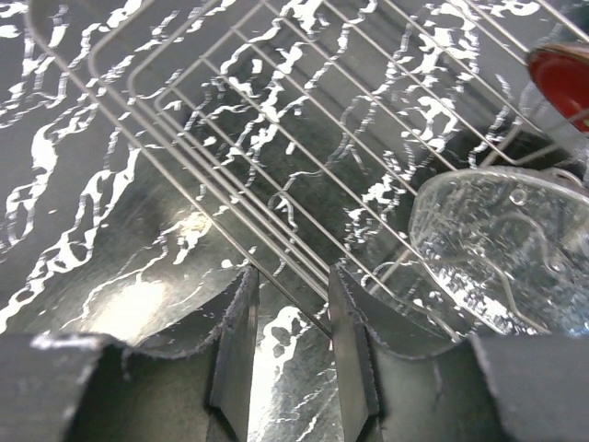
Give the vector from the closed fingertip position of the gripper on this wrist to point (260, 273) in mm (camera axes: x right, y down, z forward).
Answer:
(-24, 14, 102)

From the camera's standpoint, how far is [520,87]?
0.271 metres

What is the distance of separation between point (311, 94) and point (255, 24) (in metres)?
0.071

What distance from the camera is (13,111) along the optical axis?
26.4 cm

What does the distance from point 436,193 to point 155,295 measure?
8.22 inches

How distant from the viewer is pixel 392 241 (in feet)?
0.838

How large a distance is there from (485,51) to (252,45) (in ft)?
0.587

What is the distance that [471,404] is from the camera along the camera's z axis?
0.102 ft

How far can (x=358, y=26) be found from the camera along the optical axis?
27.6cm

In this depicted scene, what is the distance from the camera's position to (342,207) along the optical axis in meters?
0.258

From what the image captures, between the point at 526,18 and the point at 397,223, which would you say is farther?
the point at 526,18

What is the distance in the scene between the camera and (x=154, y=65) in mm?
270

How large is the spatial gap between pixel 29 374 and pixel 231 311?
0.205 ft

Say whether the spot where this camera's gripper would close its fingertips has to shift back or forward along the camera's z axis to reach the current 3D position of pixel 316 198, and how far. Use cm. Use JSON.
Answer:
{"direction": "forward", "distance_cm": 10.9}

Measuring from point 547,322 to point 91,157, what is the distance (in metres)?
0.346

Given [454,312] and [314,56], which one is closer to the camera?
[454,312]

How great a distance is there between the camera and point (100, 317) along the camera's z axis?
0.247m

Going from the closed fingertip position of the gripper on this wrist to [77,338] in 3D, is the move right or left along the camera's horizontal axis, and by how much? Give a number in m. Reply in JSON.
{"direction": "left", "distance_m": 0.020}

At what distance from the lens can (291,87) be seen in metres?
0.269

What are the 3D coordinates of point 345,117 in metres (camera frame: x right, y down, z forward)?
(0.035, -0.080, 0.266)

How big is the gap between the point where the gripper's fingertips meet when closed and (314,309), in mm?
108

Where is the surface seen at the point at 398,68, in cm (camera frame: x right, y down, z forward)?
(7.6, -11.9, 27.2)

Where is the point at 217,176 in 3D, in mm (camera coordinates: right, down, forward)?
(-58, -35, 260)

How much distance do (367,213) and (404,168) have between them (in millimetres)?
43
